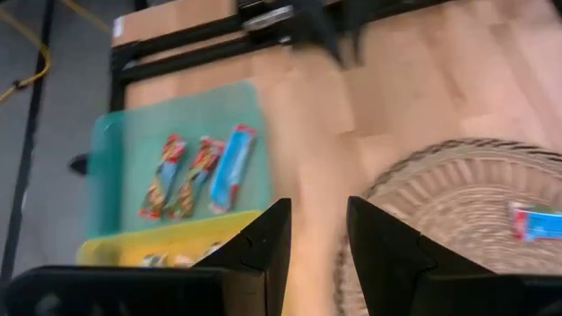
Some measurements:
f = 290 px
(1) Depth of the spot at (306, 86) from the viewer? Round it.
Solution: 46 cm.
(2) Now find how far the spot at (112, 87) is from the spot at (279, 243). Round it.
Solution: 56 cm.
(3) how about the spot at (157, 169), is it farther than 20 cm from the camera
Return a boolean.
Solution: True
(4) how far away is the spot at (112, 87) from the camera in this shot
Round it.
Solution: 52 cm.
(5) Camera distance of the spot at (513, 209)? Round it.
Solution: 34 cm.
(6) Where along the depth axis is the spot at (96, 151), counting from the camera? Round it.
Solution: 43 cm.
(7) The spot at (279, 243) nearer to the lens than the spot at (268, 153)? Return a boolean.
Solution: True
